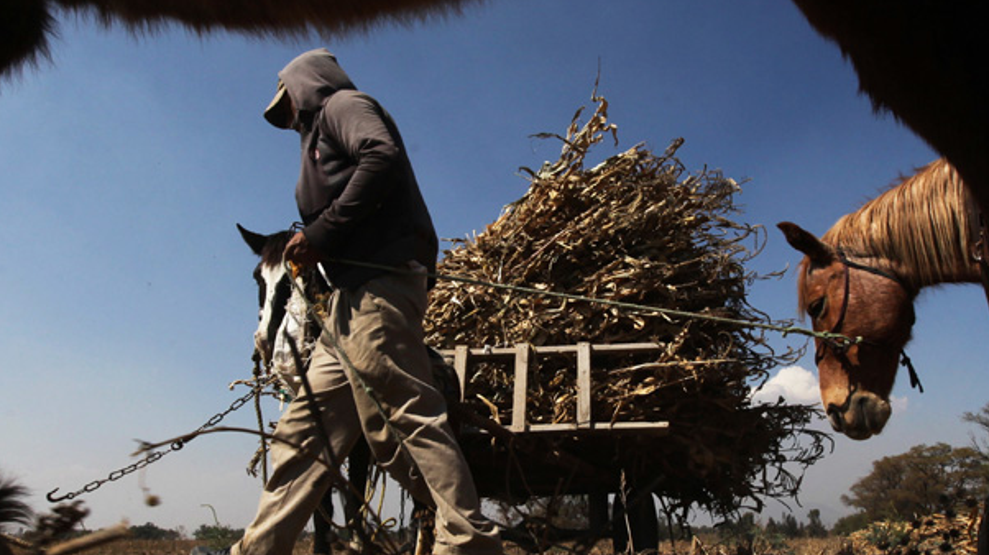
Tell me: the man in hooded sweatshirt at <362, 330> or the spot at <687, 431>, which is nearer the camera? the man in hooded sweatshirt at <362, 330>
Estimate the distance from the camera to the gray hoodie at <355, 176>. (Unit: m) about 3.43 m
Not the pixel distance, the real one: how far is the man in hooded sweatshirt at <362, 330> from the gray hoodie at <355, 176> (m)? about 0.48 m
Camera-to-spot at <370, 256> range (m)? about 3.58 m
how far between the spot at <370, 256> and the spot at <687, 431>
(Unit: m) about 2.05 m
